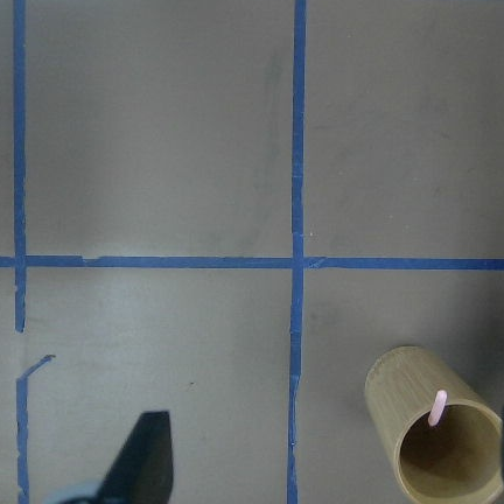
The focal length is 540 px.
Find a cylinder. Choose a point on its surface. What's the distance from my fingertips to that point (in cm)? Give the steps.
Where the fingertips would meet: pixel (332, 419), depth: about 16.0 cm
Cylinder: pixel (447, 462), depth: about 43.1 cm
Forward = object depth - fingertip depth = 43.1 - 16.0 = 27.1 cm
Right of the fingertips: about 11.1 cm
Down from the fingertips: about 13.2 cm
Total distance = sqrt(forward^2 + right^2 + down^2) = sqrt(27.1^2 + 11.1^2 + 13.2^2) = 32.1 cm
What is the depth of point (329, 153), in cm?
48.1
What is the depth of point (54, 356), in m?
0.487
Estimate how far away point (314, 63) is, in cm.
47.6
